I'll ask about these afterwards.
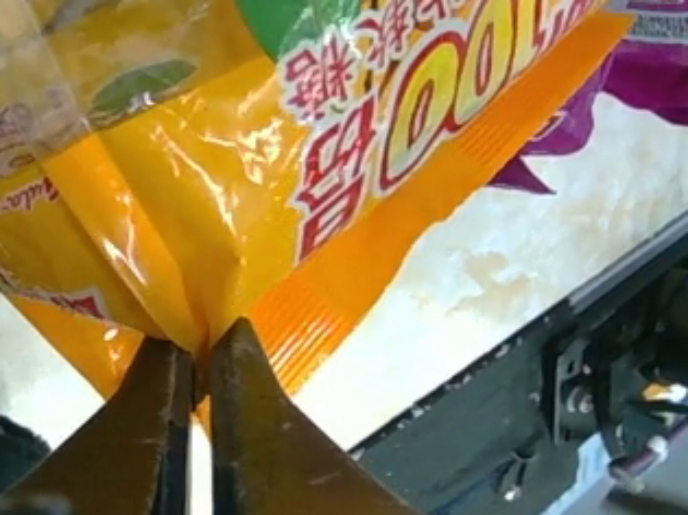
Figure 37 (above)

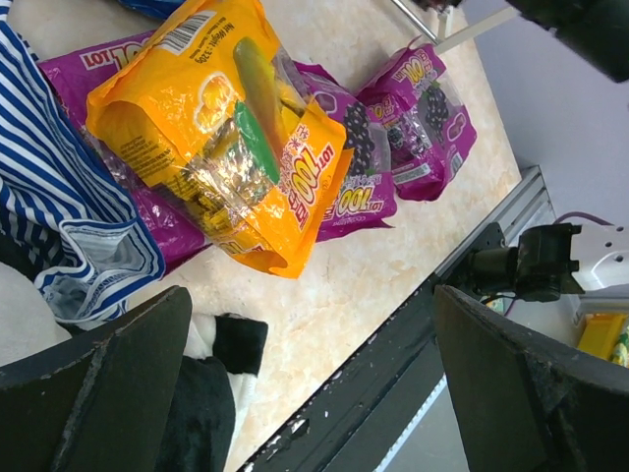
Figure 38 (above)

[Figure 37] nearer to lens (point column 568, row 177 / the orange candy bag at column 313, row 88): the orange candy bag at column 313, row 88
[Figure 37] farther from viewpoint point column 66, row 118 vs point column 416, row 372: point column 416, row 372
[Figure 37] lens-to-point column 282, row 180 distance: 118 mm
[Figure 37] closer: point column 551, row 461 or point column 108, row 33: point column 108, row 33
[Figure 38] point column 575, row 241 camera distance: 487 mm
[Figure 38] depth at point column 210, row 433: 246 mm
